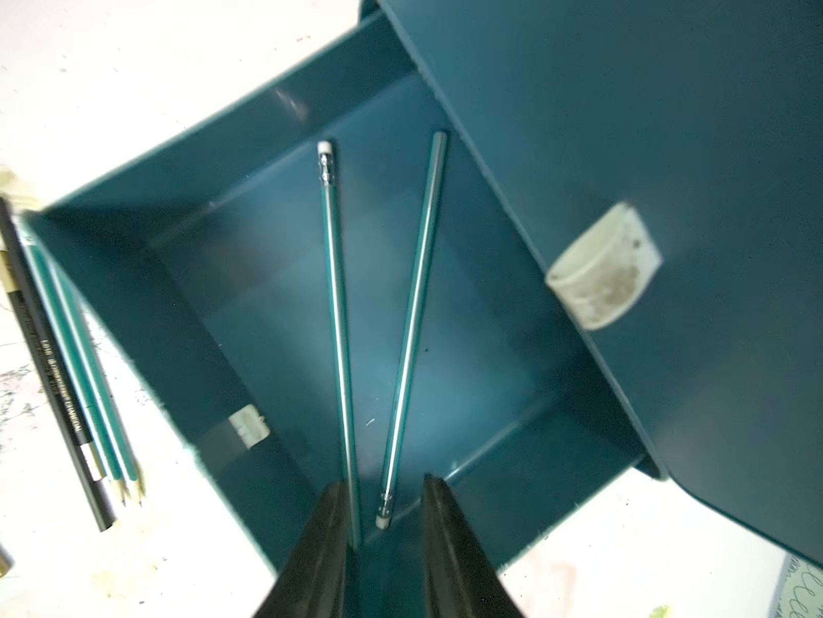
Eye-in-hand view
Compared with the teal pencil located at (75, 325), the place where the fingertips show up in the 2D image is lower.
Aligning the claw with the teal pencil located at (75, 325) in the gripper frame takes 0.196 m left and 0.022 m down.
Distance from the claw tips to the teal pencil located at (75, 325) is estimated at 0.234 m.
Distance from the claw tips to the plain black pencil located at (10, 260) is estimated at 0.270 m.
